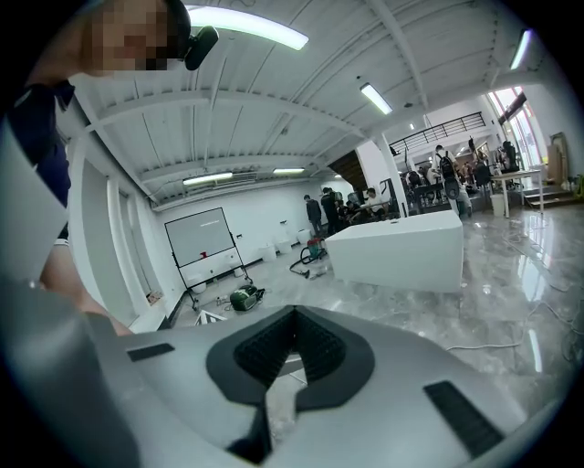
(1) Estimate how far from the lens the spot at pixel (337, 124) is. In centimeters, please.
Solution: Approximately 253.3cm
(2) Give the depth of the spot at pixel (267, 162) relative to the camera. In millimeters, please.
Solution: Approximately 3407mm
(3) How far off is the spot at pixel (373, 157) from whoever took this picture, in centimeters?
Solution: Approximately 446.2cm
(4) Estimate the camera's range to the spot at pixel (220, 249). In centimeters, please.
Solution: Approximately 265.5cm
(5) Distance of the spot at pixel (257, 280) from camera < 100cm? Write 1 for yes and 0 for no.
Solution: 0
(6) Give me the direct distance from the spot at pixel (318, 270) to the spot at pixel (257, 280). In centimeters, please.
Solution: Approximately 137.0cm
